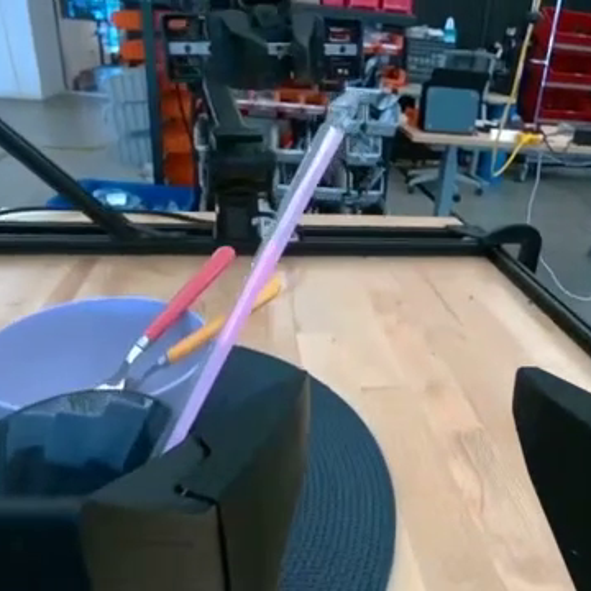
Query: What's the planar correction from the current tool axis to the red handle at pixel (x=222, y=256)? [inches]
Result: Left: 4.7 in, then down: 2.5 in
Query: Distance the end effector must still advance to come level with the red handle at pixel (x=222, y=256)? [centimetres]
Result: 31.5 cm
